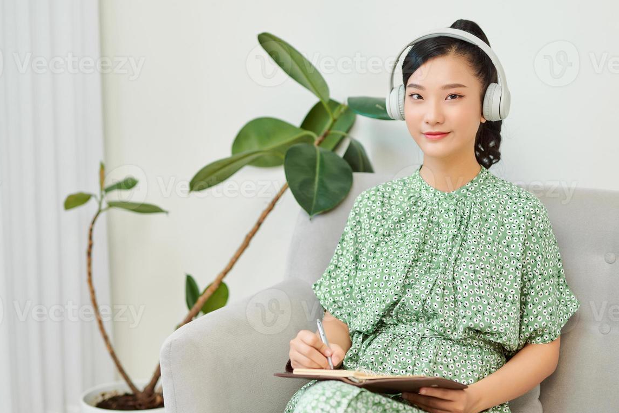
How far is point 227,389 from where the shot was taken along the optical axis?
127cm

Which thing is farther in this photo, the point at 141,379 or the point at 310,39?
the point at 141,379

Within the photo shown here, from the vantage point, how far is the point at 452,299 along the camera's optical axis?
52.2 inches

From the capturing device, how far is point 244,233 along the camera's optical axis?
230cm

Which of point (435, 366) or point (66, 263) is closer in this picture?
point (435, 366)

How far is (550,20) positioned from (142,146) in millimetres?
1370

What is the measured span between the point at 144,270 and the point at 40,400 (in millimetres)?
550

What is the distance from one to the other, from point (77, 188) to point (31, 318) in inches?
17.2

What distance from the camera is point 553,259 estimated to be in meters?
1.39

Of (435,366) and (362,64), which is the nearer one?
(435,366)

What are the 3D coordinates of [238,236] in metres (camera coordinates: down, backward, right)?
(0.10, -2.30, -0.24)

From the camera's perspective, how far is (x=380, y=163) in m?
2.07

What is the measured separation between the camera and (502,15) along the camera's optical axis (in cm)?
184

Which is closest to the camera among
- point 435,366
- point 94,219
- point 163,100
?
point 435,366

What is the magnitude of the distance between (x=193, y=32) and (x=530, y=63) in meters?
1.08

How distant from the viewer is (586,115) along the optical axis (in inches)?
70.3

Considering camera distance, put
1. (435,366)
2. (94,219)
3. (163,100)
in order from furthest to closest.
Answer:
(163,100) → (94,219) → (435,366)

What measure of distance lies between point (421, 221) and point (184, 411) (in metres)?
0.59

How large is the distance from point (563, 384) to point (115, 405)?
1246mm

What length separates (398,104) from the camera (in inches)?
55.8

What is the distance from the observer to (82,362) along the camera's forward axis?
7.54ft

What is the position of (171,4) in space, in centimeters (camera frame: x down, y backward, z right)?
(-67, -228, -46)

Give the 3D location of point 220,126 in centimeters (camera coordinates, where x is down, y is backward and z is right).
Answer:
(-27, -226, -29)
